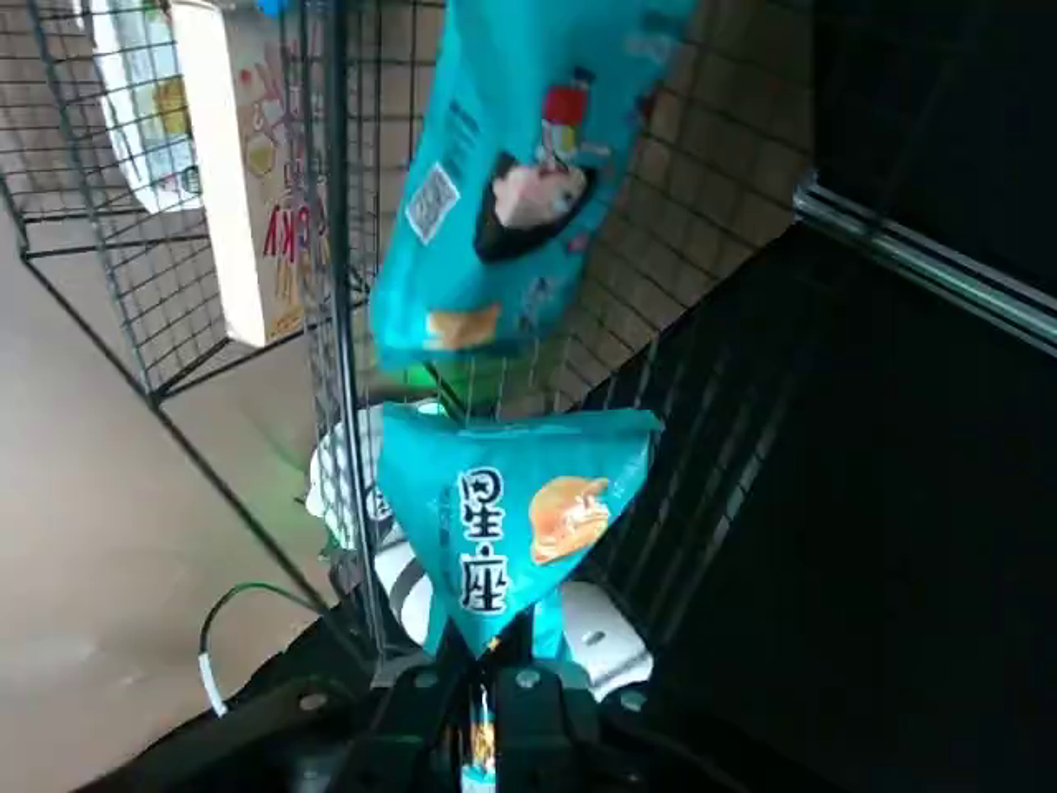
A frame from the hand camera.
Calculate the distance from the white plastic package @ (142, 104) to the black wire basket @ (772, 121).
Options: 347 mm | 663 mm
663 mm
